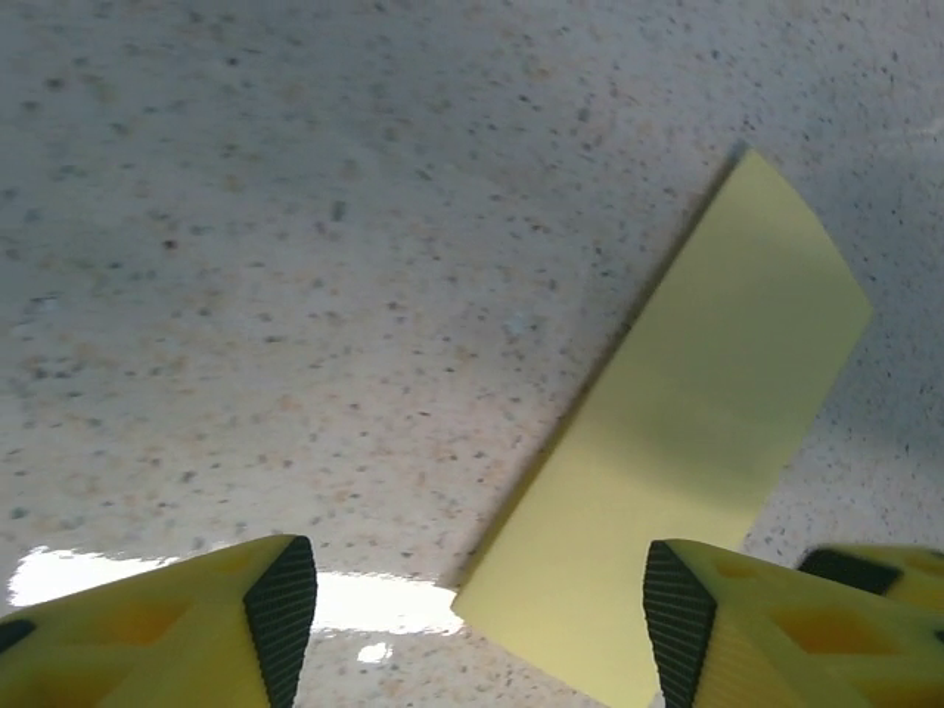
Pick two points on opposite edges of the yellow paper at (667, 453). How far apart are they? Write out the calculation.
Physical span ~ 21.1 cm
Edge pixels: (541, 669), (810, 213)
Span in pixels = sqrt((810 - 541)**2 + (669 - 213)**2) = 529 px
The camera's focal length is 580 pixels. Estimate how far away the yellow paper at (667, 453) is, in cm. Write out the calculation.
Depth = focal length * physical span / span in pixels = 580 * 21.1 / 529 = 23.1 cm
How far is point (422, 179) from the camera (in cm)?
16.0
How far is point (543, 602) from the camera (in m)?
0.203
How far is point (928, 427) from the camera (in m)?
0.308
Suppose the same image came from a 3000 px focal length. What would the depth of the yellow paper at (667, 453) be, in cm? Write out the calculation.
Depth = focal length * physical span / span in pixels = 3000 * 21.1 / 529 = 119.7 cm
